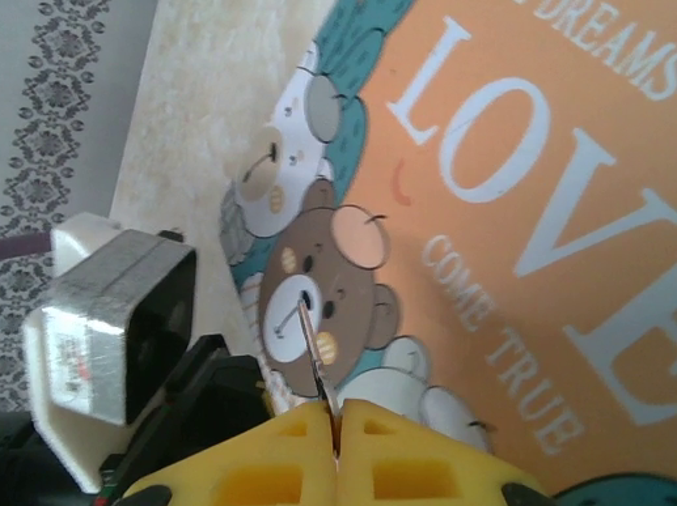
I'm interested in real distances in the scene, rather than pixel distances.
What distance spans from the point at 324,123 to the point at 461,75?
4.8cm

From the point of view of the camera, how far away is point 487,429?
0.094 meters

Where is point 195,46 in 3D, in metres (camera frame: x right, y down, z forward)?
(-0.125, -0.181, 0.441)

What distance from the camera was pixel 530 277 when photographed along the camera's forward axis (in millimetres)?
91

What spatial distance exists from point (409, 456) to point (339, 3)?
4.88 inches

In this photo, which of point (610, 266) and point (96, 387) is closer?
point (610, 266)

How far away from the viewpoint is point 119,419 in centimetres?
14.1

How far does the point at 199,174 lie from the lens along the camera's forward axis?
40.0 centimetres

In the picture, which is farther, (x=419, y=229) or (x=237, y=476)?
(x=419, y=229)

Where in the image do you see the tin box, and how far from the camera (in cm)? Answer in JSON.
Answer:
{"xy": [538, 179], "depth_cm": 9.1}

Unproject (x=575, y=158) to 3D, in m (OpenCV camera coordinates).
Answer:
(0.040, -0.016, 0.086)

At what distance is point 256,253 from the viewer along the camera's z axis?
0.553 feet

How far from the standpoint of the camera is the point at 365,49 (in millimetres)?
133

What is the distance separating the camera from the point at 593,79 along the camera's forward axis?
3.35 inches

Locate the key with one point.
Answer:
(313, 354)

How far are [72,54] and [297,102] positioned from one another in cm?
55.6

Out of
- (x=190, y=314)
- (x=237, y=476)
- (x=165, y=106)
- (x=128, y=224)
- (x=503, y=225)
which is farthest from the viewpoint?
(x=128, y=224)

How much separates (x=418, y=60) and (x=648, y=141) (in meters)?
0.056

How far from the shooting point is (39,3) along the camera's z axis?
553 millimetres
